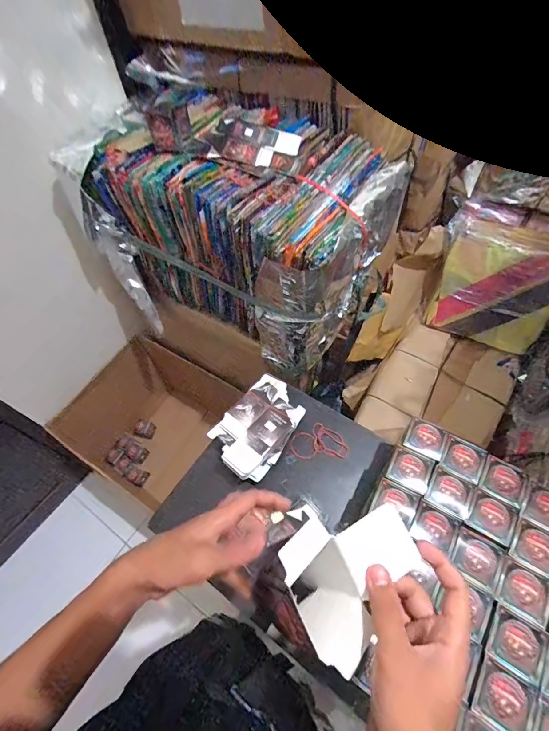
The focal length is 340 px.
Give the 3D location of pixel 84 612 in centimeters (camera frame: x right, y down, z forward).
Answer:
(-16.1, 21.0, 29.0)

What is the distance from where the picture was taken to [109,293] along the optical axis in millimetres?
1109

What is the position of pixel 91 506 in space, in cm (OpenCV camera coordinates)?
(-48.7, 37.7, 91.1)

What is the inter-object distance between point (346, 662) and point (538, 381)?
3.609 feet

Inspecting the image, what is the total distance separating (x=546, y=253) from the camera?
1.004 metres

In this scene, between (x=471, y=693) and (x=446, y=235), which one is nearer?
(x=471, y=693)

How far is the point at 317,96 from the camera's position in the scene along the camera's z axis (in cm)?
73.4

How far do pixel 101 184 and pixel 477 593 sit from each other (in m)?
0.953

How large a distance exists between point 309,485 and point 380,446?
0.168m

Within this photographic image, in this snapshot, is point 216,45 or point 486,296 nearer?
point 216,45

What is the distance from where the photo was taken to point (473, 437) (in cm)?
106.3

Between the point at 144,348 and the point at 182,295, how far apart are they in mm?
524

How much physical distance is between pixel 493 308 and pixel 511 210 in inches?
12.81

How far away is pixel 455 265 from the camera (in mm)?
1112

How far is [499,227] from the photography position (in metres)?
1.103

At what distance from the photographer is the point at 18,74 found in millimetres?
699

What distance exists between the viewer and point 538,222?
1112mm

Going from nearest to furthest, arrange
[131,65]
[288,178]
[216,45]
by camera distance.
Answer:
1. [288,178]
2. [216,45]
3. [131,65]

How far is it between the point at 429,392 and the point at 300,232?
819 millimetres

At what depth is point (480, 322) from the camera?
118.9cm

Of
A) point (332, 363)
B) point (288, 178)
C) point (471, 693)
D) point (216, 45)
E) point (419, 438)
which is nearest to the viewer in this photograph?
point (471, 693)

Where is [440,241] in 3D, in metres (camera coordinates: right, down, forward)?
(0.551, -0.412, 1.131)

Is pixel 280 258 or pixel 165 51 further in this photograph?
pixel 165 51
